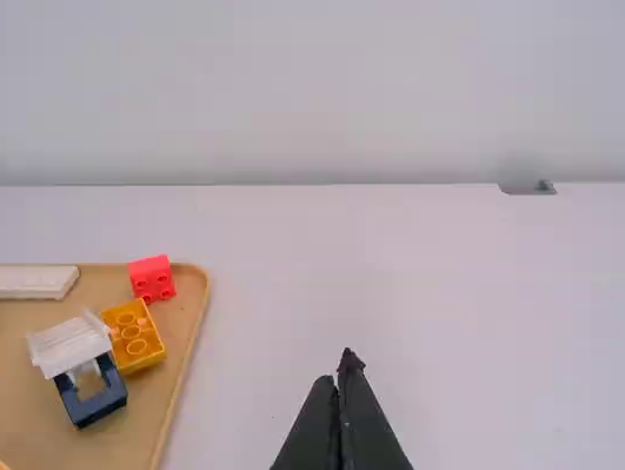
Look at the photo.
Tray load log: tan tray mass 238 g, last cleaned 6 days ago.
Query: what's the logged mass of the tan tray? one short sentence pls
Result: The tan tray's logged mass is 238 g.
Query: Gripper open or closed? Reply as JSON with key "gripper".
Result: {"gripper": "closed"}
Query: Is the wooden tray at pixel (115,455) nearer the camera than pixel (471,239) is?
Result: Yes.
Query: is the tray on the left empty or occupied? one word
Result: Occupied
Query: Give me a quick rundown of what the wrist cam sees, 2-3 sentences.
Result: A tan tray sits at the left on a pale, mostly bare surface, holding a few plastic pieces in red, yellow-orange, white and dark blue. Dark gripper fingers come in from the bottom edge, and there's a plain light wall behind.
